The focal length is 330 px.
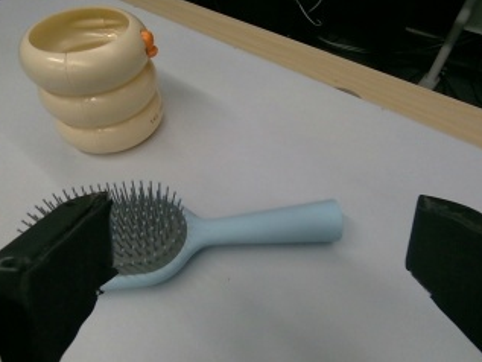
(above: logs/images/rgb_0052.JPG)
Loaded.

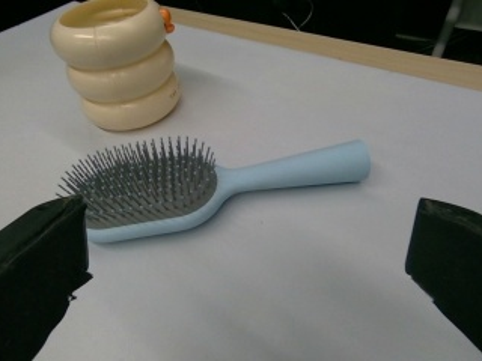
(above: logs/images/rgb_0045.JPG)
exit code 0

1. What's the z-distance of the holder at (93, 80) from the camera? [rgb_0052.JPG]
24.1 cm
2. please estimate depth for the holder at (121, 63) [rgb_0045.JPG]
26.6 cm
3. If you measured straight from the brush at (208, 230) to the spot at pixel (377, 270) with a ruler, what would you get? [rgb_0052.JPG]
12.1 cm
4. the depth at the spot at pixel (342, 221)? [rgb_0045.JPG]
23.1 cm
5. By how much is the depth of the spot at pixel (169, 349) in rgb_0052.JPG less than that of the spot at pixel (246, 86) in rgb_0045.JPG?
15.8 cm
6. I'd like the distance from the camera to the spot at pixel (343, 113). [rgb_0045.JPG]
31.7 cm
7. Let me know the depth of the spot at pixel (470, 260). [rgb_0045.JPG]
7.3 cm
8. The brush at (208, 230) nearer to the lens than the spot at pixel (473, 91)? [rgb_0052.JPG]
yes
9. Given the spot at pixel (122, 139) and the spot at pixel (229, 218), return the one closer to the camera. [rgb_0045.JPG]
the spot at pixel (229, 218)
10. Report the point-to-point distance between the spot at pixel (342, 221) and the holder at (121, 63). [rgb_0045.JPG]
21.4 cm
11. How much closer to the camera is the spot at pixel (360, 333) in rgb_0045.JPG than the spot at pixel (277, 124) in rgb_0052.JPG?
15.5 cm
